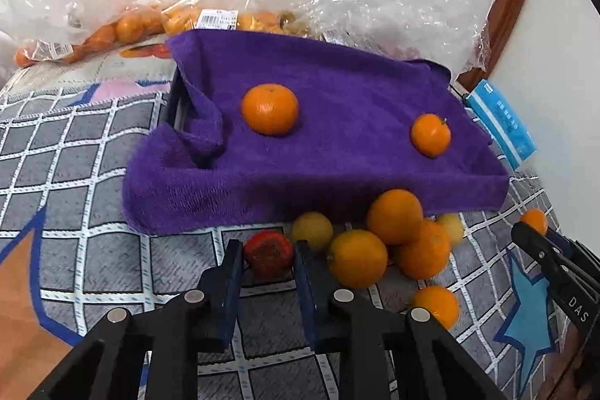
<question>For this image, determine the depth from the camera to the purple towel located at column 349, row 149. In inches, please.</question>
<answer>Close to 7.8 inches.</answer>
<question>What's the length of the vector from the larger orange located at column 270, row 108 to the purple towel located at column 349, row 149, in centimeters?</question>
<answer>About 7.4 centimeters, straight-line.</answer>
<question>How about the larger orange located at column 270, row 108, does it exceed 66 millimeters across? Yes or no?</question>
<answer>No.</answer>
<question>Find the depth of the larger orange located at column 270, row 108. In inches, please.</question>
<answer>I'd estimate 6.7 inches.</answer>
